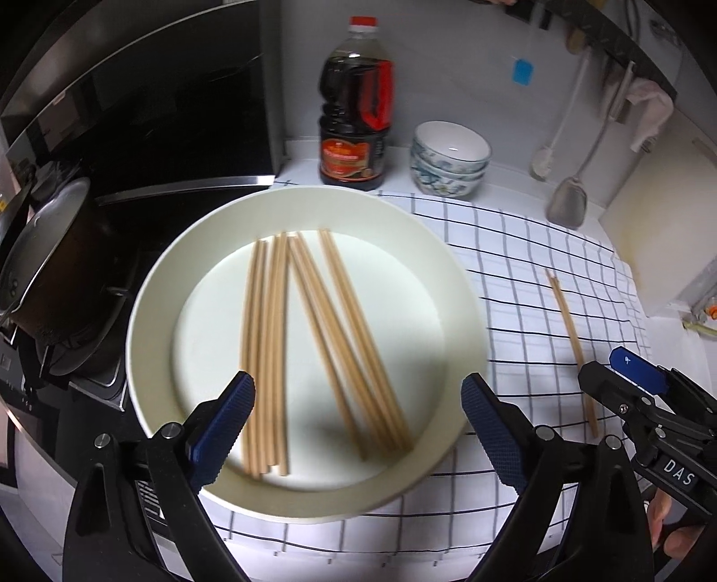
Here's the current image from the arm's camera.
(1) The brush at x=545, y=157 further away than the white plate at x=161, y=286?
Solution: yes
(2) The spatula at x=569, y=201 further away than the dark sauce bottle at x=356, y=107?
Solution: yes
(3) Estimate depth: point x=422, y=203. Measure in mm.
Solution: approximately 366 millimetres
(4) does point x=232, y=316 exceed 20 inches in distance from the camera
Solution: no
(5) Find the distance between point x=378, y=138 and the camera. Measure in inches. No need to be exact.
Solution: approximately 13 inches
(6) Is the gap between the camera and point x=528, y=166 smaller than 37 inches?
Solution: yes
